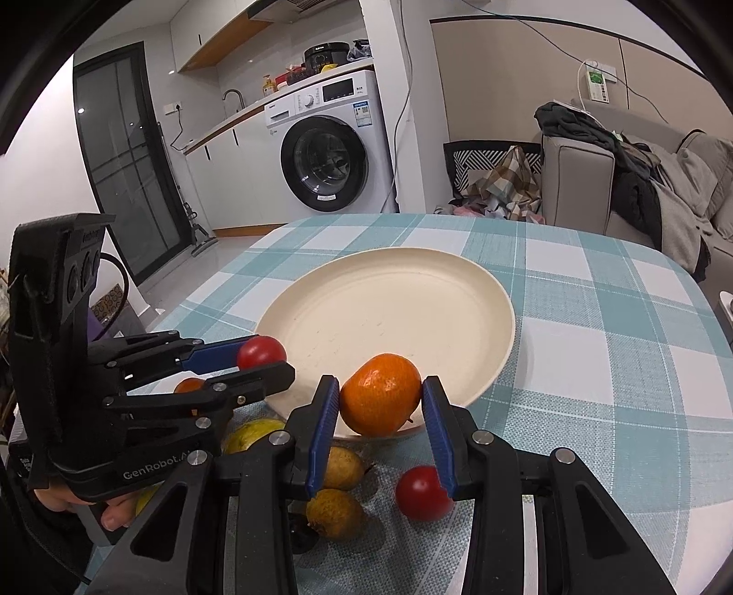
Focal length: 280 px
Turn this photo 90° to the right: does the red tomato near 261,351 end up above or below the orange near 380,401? Above.
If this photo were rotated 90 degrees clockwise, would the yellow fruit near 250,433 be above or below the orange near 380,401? Above.
